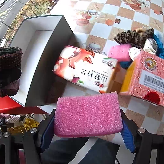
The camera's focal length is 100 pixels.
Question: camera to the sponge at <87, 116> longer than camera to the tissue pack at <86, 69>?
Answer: no

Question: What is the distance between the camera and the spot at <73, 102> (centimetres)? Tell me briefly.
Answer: Roughly 10.4 centimetres from the viewpoint.

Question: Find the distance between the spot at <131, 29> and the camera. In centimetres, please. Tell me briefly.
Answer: Approximately 28.7 centimetres.

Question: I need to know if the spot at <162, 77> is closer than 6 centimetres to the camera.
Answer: no

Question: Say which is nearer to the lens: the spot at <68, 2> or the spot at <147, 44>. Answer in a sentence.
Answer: The closer one is the spot at <147, 44>.

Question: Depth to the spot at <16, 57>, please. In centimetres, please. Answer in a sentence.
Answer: It's about 11.2 centimetres away.

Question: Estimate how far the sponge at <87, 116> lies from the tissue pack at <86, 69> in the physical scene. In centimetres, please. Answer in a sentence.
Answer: They're about 15.7 centimetres apart.

